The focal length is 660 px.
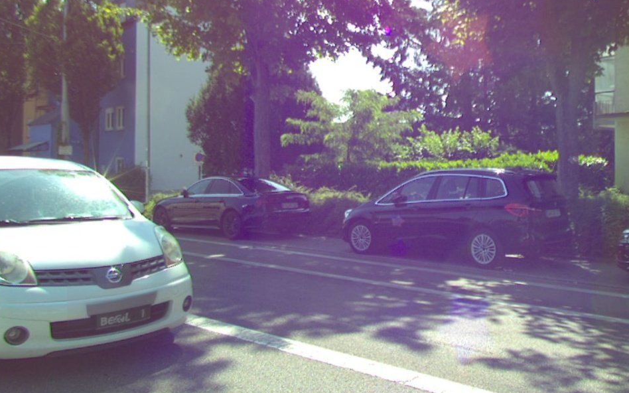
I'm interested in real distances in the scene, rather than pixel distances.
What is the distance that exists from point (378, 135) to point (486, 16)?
12.4 m

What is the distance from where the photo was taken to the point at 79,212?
20.1 feet

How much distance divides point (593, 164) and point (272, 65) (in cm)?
994

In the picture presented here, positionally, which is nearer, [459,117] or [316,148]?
[316,148]

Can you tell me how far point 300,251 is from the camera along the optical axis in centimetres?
1384

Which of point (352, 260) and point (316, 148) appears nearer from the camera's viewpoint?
point (352, 260)

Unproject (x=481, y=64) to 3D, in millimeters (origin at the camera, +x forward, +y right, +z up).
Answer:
(34444, 8980, 6890)

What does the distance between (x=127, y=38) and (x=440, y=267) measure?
29.4 metres

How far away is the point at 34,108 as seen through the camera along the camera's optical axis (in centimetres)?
4545

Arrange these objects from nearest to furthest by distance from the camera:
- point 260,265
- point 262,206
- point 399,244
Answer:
point 260,265 < point 399,244 < point 262,206

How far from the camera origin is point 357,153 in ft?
74.2

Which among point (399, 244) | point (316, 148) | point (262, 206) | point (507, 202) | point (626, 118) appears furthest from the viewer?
point (316, 148)

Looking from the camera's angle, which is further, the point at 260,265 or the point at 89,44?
the point at 89,44

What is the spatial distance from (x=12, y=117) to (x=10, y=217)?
39.5m

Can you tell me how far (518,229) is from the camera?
1005cm

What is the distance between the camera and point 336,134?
21888 millimetres

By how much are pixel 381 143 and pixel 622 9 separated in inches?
497

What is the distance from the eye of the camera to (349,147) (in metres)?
22.5

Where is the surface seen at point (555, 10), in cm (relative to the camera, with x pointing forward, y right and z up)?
(1170, 448, 335)

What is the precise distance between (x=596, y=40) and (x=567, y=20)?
31.2 inches

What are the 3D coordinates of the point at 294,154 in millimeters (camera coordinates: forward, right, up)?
(25767, -697, 1604)

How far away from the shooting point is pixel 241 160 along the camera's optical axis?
84.4 ft

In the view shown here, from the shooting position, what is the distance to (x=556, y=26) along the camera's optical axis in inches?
462
